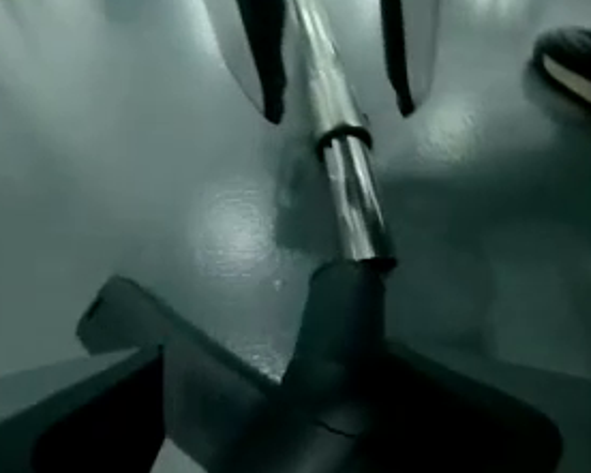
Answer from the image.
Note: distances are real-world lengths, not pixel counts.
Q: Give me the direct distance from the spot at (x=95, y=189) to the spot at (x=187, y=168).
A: 8.2 cm.
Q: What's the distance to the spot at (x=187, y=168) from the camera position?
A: 24.6 cm.
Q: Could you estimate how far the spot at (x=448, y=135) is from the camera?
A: 25.6 cm.
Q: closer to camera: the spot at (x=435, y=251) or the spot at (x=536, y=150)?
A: The spot at (x=435, y=251).
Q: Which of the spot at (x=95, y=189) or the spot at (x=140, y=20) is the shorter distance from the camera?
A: The spot at (x=95, y=189).
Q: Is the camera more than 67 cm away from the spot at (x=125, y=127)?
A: No.
